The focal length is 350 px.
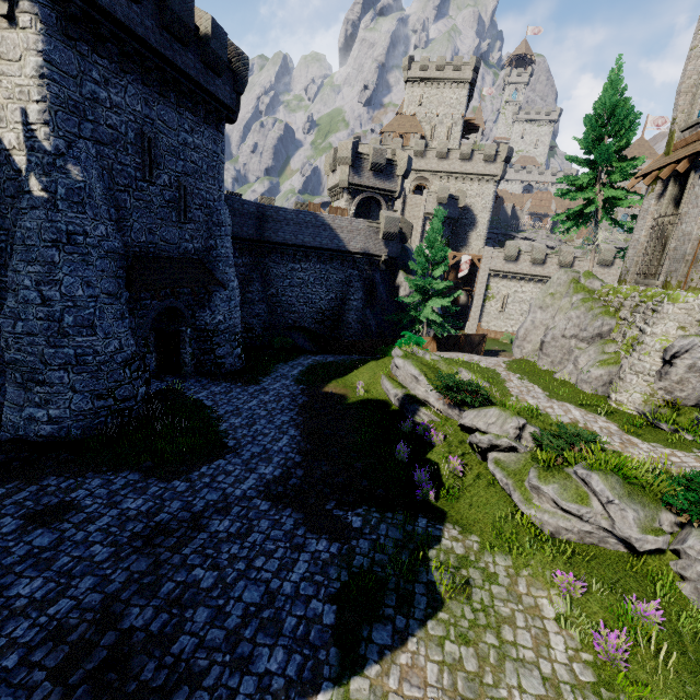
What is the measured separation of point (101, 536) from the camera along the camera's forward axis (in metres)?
8.83

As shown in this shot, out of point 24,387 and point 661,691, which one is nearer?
point 661,691

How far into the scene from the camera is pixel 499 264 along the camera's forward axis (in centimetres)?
4234

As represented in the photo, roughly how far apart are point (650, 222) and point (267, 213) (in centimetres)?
2321

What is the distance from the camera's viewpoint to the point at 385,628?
23.1ft

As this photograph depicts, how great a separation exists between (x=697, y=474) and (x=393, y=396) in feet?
36.1

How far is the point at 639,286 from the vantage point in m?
17.8

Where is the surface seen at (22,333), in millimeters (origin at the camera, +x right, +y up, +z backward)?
(-11180, 579, -11945)

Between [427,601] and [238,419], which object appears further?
[238,419]

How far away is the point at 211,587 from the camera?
24.7ft

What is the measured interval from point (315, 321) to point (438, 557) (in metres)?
23.0

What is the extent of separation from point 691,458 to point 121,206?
71.4 feet

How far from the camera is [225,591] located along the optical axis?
747 cm

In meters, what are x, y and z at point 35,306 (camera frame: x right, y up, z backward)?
(-10.54, 1.45, -11.73)

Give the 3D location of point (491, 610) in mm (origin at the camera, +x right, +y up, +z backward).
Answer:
(3095, -5700, -7648)

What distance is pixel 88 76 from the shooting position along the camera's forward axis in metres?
11.8

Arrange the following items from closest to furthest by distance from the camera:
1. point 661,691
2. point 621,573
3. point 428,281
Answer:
1. point 661,691
2. point 621,573
3. point 428,281

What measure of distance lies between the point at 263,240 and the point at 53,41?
1604cm

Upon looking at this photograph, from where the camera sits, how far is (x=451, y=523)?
10414 mm

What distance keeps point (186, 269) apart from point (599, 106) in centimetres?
2671

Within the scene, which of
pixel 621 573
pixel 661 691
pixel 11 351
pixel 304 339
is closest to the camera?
pixel 661 691

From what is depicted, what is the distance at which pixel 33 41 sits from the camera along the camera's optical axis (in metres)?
10.4

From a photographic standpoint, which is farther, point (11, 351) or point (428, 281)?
point (428, 281)
